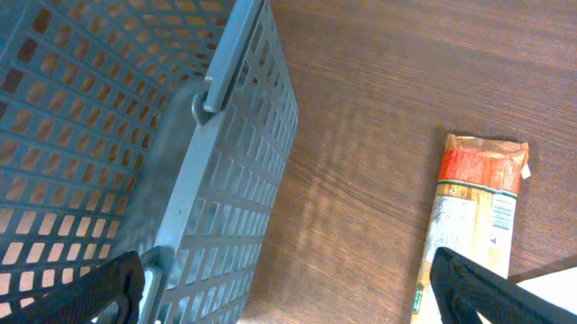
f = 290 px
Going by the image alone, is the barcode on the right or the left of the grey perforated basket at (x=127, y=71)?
right
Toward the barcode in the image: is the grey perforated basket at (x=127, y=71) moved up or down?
down
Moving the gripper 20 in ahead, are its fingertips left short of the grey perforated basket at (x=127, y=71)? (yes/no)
No
